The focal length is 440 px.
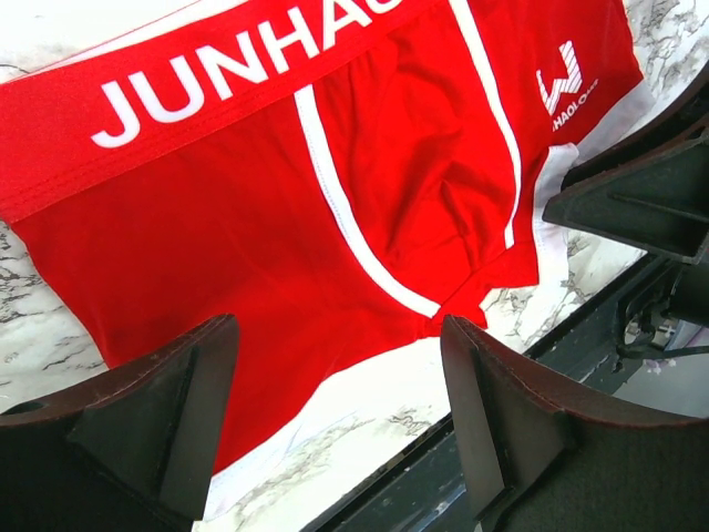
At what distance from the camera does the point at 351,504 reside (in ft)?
0.91

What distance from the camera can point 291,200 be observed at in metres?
0.19

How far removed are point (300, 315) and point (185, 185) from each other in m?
0.08

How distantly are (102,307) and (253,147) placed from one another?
8.1cm

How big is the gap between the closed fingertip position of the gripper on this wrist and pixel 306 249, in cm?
5.8

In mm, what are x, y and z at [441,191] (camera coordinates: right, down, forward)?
(45, -43, 234)

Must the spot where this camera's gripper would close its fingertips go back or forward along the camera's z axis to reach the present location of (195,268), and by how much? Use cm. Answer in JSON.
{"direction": "forward", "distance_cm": 2.1}

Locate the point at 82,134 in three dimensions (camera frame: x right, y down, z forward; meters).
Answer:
(-0.088, -0.044, 0.138)

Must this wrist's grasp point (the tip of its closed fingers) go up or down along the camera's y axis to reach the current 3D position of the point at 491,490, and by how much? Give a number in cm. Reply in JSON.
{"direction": "down", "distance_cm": 3.0}

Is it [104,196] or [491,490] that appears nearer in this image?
[491,490]

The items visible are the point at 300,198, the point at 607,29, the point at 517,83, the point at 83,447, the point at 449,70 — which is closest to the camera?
the point at 83,447

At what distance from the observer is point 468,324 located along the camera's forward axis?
0.13m

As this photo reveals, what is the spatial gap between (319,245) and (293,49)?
81 mm

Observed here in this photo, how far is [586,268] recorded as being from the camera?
35.3cm

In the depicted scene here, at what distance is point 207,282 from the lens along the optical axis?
0.17 meters

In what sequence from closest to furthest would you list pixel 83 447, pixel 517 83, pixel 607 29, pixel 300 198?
pixel 83 447 < pixel 300 198 < pixel 517 83 < pixel 607 29

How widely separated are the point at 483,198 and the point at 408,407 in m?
0.14

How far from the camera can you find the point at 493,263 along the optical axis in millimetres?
268

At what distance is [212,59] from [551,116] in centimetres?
20.4

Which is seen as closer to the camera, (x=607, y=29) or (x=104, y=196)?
(x=104, y=196)

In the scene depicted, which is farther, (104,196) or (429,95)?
(429,95)

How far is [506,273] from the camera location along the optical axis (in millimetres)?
277

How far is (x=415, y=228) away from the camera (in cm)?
23.0

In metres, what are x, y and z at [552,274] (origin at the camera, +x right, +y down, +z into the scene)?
(0.143, 0.002, 0.319)

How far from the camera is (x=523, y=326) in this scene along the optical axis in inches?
12.80

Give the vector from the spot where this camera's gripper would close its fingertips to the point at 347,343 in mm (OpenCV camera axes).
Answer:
(1, 18, 77)

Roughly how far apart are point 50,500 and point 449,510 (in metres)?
0.34
